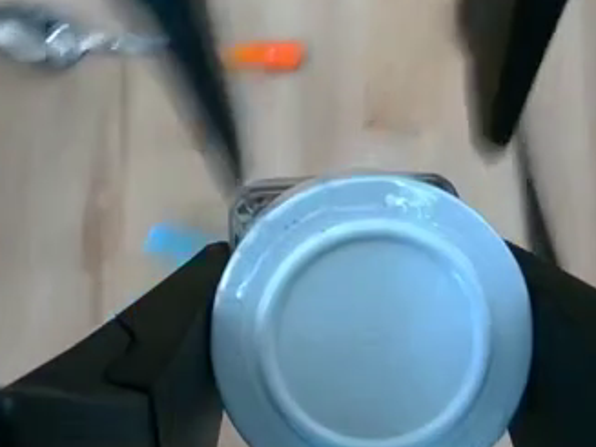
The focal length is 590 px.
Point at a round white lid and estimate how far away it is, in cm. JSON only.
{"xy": [372, 327], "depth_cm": 7.8}
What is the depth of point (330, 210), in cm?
8.2
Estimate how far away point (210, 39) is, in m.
0.121
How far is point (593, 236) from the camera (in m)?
0.337
